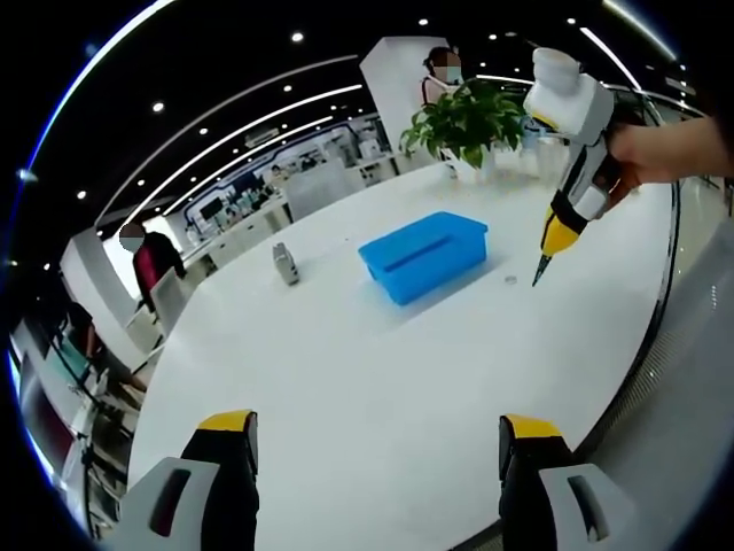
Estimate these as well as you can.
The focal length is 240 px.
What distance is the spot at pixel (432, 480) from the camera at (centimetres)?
15 cm.

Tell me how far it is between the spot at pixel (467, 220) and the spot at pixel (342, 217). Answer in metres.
0.53 m.

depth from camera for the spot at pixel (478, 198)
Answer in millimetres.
553 mm.

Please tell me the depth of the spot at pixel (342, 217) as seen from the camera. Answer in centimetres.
79 cm.

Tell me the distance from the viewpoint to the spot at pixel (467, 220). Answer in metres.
0.35 m.

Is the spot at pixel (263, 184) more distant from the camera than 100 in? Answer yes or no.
Yes.

